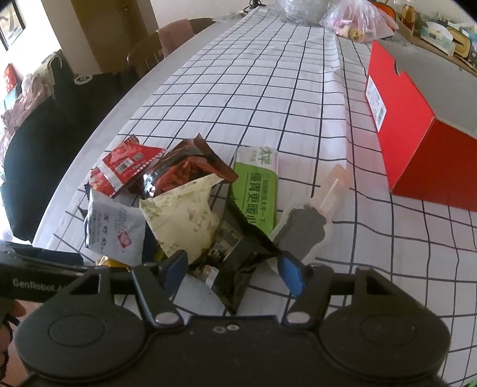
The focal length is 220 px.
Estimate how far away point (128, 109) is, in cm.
36.7
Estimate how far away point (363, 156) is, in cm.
22.9
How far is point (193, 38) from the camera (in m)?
0.574
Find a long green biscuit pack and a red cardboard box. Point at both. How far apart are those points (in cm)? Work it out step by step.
Long green biscuit pack: pixel (254, 191), depth: about 20.0 cm
Red cardboard box: pixel (406, 113), depth: about 15.5 cm
Difference across the image: about 16.8 cm
Depth difference = 20.0 - 15.5 = 4.5 cm
Total distance = sqrt(difference across the image^2 + depth difference^2) = sqrt(16.8^2 + 4.5^2) = 17.4 cm
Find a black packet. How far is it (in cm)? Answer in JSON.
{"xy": [241, 246], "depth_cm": 14.5}
